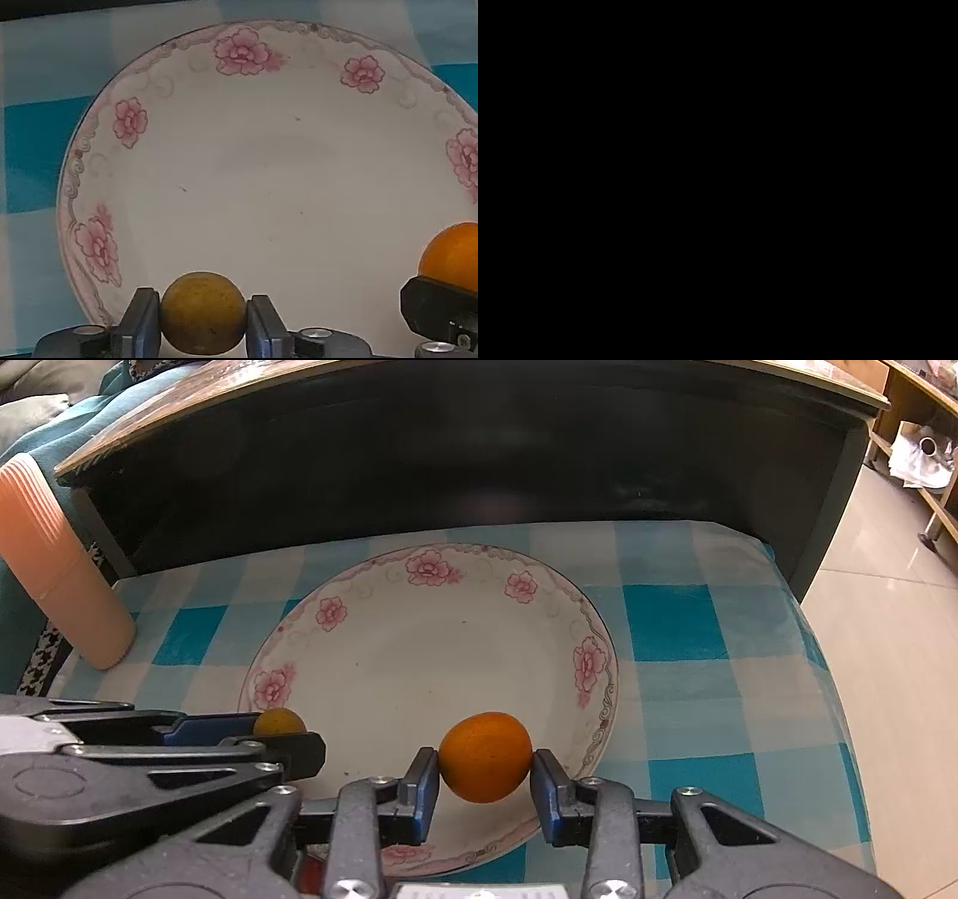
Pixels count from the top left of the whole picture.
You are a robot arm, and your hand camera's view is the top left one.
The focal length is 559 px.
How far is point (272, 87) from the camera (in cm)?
25.3
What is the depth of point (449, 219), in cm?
22.4
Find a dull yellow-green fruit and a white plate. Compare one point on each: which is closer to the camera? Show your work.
Dull yellow-green fruit: at (202, 313), depth ≈ 14.3 cm
White plate: at (282, 154), depth ≈ 24.0 cm
Compare the depths: 14.3 < 24.0
Closer: dull yellow-green fruit
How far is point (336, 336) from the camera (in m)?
0.11
